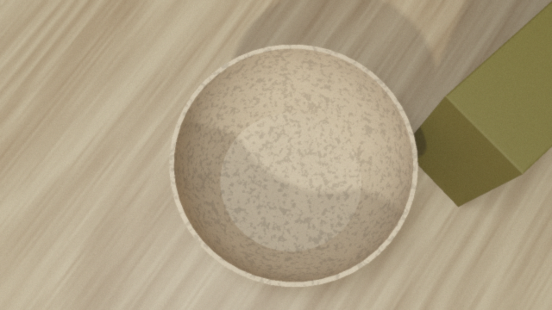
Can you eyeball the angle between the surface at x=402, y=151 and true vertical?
~10 deg

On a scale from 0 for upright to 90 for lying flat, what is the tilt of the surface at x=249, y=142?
~90 deg

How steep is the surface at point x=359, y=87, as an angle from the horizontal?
~78 deg

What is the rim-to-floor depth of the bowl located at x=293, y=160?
~0.05m

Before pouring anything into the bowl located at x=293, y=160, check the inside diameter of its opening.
~0.12m

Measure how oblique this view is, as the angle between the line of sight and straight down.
~13 deg

